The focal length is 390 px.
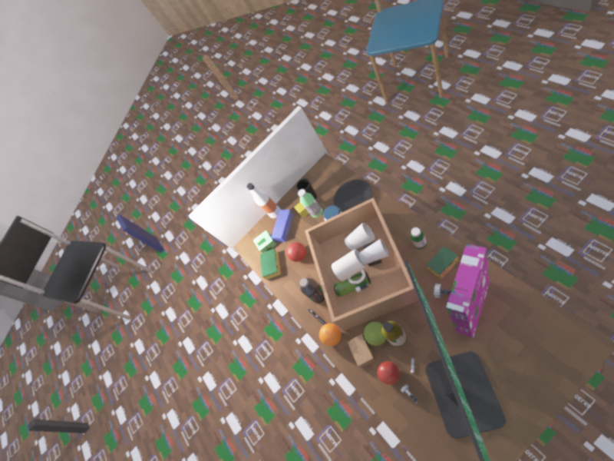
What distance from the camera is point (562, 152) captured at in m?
2.12

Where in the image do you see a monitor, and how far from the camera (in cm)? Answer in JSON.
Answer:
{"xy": [470, 384], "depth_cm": 116.8}

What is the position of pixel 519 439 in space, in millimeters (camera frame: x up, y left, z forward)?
(-577, -587, 1070)

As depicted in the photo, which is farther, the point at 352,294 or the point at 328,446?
the point at 328,446

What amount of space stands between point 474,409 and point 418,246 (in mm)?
554

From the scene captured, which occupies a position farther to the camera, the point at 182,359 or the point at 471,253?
the point at 182,359

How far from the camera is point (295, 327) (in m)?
2.30

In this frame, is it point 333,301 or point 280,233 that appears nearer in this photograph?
point 333,301

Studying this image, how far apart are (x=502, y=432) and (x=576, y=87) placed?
82.94 inches

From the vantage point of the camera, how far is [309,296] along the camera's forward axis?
4.772 ft

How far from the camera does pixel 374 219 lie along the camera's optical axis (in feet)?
5.20

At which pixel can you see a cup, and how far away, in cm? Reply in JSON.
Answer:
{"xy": [306, 187], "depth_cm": 174.9}

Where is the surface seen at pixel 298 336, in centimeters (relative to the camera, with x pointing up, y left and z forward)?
(-62.2, 5.2, 226.3)

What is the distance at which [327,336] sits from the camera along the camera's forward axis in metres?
1.36

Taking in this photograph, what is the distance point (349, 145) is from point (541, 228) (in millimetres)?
1347

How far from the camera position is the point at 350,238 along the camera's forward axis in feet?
4.96

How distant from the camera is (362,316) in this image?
1.35 metres

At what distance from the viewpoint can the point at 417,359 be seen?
1.27 metres

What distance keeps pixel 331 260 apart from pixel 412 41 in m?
1.58

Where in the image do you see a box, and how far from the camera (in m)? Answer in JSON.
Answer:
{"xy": [469, 290], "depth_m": 1.037}
